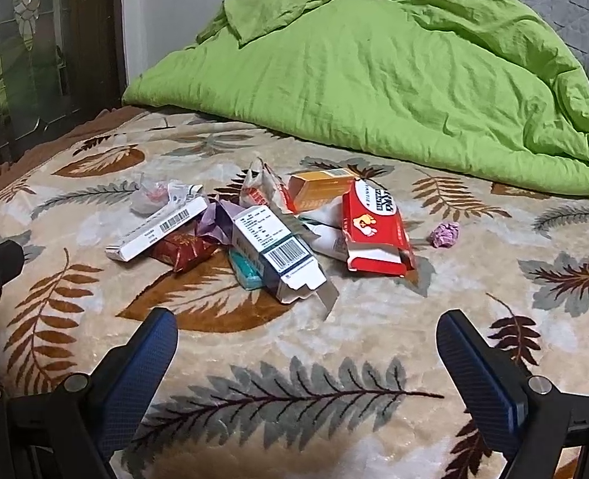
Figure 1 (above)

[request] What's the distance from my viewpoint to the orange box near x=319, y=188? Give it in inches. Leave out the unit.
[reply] 15.0
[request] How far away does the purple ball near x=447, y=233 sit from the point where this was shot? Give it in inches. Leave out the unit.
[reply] 14.5
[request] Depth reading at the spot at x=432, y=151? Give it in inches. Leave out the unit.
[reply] 21.6
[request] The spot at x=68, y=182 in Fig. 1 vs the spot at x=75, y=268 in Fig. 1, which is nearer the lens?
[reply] spot at x=75, y=268 in Fig. 1
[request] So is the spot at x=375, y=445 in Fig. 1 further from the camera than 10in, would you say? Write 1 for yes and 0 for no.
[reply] 0
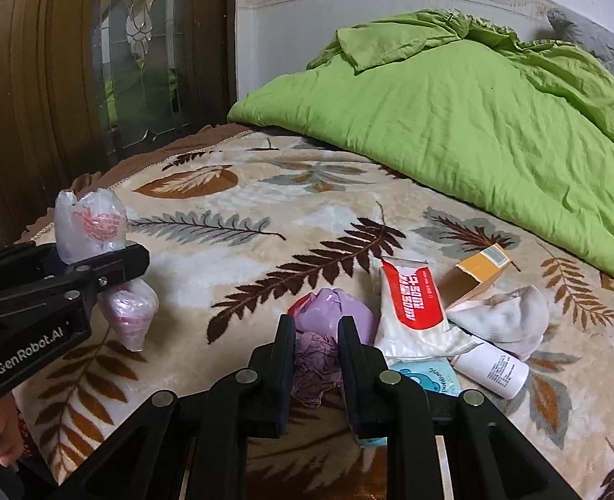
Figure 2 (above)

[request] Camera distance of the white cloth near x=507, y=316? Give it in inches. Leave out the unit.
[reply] 6.4
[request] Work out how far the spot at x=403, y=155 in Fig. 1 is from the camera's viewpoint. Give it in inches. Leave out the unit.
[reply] 22.4
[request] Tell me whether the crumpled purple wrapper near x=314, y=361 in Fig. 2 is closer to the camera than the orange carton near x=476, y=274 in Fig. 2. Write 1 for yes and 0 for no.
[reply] 1
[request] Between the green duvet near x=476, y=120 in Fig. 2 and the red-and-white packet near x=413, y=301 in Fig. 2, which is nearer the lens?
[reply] red-and-white packet
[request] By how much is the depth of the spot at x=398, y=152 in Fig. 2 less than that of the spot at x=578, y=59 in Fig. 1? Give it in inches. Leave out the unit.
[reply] 5.0
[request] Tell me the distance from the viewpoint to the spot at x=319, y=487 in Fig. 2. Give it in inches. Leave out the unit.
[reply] 4.3
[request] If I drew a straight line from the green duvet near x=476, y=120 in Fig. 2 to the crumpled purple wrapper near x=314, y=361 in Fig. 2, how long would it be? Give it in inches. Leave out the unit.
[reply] 19.7
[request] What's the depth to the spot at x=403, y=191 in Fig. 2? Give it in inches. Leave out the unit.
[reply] 15.2
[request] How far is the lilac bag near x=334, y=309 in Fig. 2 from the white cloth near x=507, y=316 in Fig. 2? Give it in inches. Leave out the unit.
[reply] 5.2
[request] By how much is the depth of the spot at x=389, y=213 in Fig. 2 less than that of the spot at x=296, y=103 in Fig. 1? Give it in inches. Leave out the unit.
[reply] 11.4
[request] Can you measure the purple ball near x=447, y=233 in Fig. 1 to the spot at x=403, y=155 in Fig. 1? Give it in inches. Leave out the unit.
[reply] 9.7
